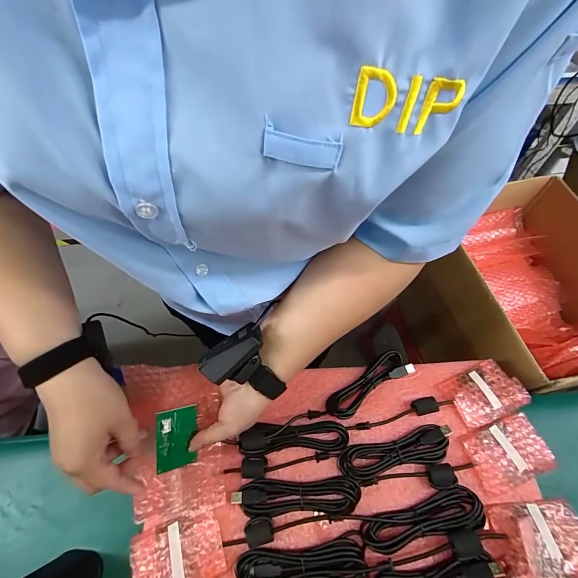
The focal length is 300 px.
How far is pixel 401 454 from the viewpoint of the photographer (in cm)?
39.6

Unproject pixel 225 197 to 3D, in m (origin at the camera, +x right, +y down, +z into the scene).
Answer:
(-0.033, -0.048, 0.158)

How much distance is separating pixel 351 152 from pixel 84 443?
1.039 ft

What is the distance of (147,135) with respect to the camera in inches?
5.53

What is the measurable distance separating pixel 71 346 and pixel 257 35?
12.66 inches

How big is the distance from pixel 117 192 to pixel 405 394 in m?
0.45

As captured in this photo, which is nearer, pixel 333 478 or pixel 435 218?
pixel 435 218

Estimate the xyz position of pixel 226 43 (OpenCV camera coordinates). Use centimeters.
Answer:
(-2.4, -9.6, 11.9)

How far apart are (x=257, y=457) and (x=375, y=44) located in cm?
43.7

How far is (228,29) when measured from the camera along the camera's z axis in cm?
11.6

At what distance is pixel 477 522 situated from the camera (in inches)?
14.55

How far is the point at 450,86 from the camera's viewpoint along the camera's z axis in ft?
0.42

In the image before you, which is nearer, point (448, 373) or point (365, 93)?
point (365, 93)

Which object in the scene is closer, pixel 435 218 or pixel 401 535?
pixel 435 218

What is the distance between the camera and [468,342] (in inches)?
22.77

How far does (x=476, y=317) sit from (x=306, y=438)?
38.0 cm

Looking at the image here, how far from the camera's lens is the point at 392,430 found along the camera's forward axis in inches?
16.67

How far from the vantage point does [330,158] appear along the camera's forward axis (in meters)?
0.14

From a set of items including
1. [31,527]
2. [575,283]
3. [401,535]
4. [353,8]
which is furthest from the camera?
[575,283]

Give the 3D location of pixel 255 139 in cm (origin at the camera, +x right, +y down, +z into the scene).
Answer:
(-1.5, -6.8, 13.8)

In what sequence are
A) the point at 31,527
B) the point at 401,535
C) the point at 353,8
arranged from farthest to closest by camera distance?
the point at 31,527
the point at 401,535
the point at 353,8

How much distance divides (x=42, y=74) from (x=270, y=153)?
100 mm

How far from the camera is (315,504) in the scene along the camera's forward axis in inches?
14.69
